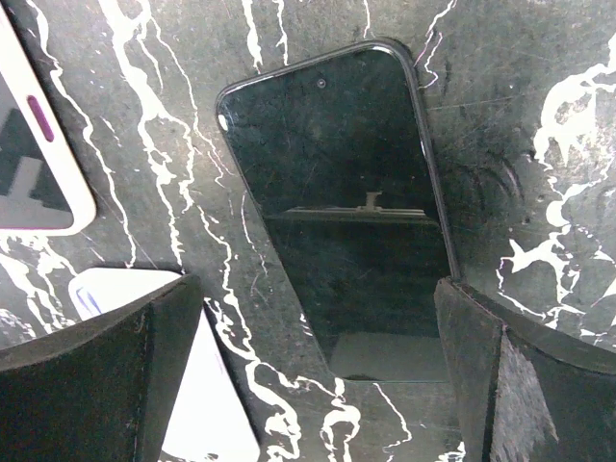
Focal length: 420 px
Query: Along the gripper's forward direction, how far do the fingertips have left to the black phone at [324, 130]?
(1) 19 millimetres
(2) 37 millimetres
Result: 2
